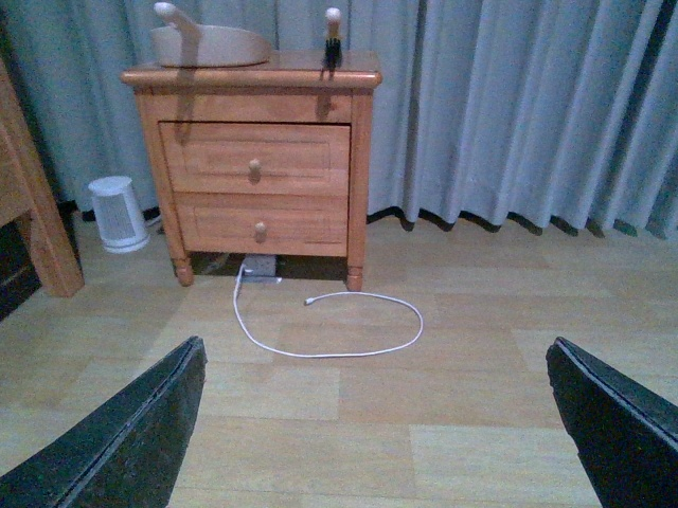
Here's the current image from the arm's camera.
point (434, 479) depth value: 0.637 m
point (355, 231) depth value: 0.920 m
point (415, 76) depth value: 0.987 m
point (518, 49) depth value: 0.950 m
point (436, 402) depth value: 0.766 m
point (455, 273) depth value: 1.109 m
